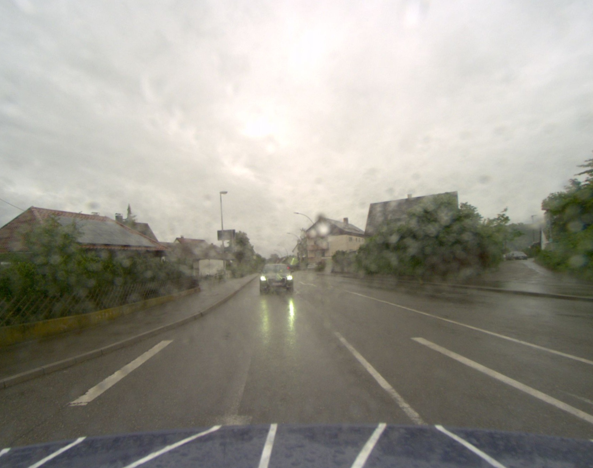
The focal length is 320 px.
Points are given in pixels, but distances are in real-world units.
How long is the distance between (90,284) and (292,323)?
17.8 feet

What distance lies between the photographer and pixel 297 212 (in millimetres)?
53814

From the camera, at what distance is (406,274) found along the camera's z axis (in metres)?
24.0

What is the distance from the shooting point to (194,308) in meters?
11.1

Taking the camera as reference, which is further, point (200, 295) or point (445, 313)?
point (200, 295)

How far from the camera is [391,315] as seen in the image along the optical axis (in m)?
9.47

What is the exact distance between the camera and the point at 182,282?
45.7 ft

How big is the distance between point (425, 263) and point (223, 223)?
16.4m

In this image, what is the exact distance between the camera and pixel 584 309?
31.7ft

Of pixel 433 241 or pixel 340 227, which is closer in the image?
pixel 433 241

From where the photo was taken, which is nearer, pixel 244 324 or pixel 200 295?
pixel 244 324

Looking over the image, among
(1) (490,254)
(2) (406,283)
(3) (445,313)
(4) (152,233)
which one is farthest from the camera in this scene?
(4) (152,233)

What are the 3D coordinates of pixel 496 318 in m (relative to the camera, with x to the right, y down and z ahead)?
(5.18, 2.25, 8.65)

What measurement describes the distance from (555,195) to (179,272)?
94.9 ft

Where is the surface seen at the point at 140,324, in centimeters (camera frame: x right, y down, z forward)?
(-429, 248, 831)

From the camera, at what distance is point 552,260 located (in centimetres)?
2059

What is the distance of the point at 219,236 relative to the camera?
2798 centimetres

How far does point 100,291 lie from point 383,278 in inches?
758

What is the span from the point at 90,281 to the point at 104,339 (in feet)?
6.54

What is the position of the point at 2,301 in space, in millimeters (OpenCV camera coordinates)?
(-5904, 1342, 5919)

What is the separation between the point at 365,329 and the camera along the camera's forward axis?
7630 mm

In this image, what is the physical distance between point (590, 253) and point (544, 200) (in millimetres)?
13790

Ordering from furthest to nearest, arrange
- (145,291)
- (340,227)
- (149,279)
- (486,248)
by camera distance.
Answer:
(340,227), (486,248), (149,279), (145,291)
